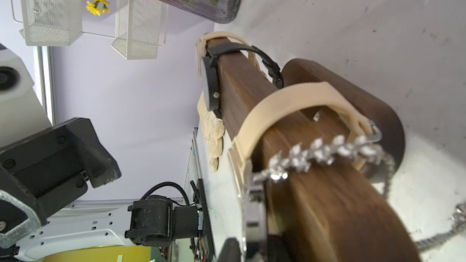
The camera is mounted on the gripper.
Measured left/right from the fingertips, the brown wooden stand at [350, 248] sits 2.4 cm to the right.
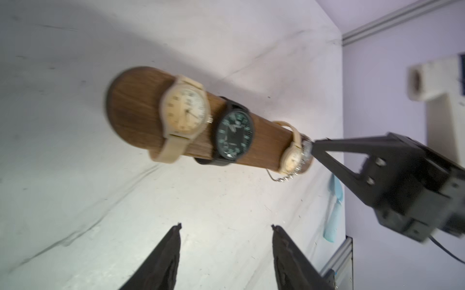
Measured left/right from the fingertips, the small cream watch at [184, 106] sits 2.8 cm to the left.
